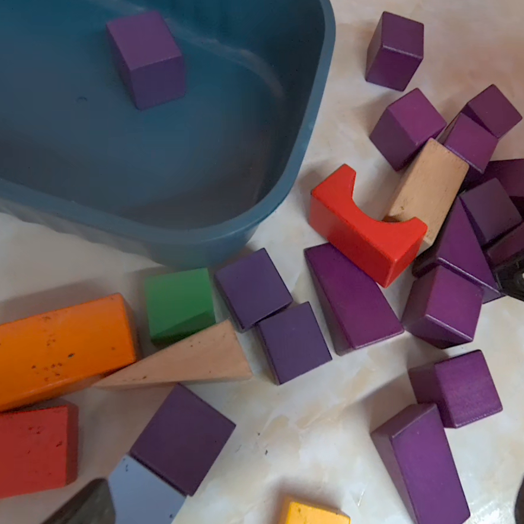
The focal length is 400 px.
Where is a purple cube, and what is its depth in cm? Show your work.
Pixel: (149, 58)
Endpoints: (117, 68), (178, 48)
Apparent span = √((178 − 117)² + (68 − 48)²) = 64 px
Real span ≈ 3.3 cm
Distance from the camera = focal length × real span / apparent span = 400 × 3.3 / 64 = 20.6 cm
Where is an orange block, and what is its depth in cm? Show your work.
Pixel: (34, 359)
Endpoints: (36, 315), (57, 395)
Apparent span = √((57 − 36)² + (395 − 315)²) = 83 px
Real span ≈ 3.1 cm
Distance from the camera = focal length × real span / apparent span = 400 × 3.1 / 83 = 14.9 cm
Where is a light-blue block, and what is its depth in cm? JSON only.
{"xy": [145, 500], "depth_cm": 15.0}
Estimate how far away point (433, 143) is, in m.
0.233
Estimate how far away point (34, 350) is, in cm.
15.6
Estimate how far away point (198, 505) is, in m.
0.179
